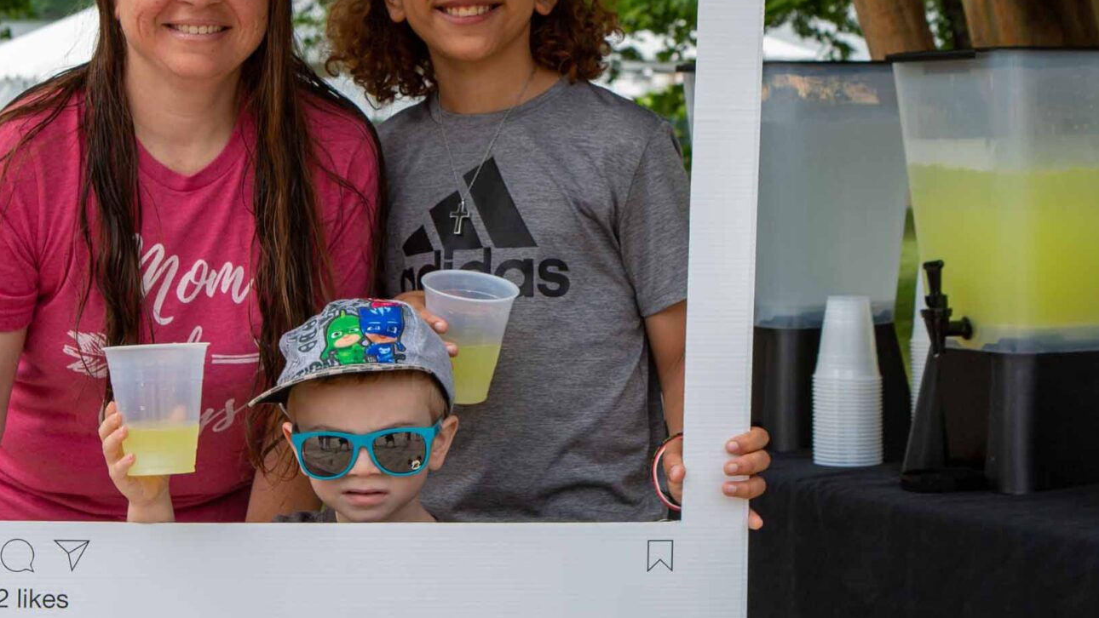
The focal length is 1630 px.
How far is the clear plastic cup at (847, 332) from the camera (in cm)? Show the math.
Endpoints: (846, 295), (846, 377)
True size: about 16.4 cm
Apparent size = 377 - 295 = 82 px
Distance from the camera = focal length * true size / apparent size = 1630 * 16.4 / 82 = 326.0 cm
